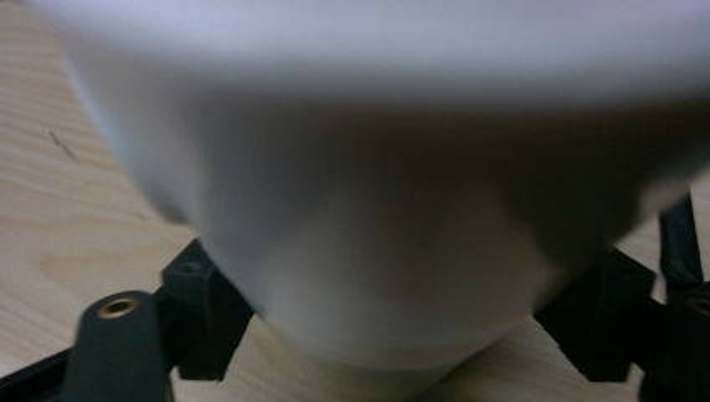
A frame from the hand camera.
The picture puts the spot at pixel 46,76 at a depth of 252 millimeters.
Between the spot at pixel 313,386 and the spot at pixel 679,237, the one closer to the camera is the spot at pixel 313,386.
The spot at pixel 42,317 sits 164 millimeters from the camera.
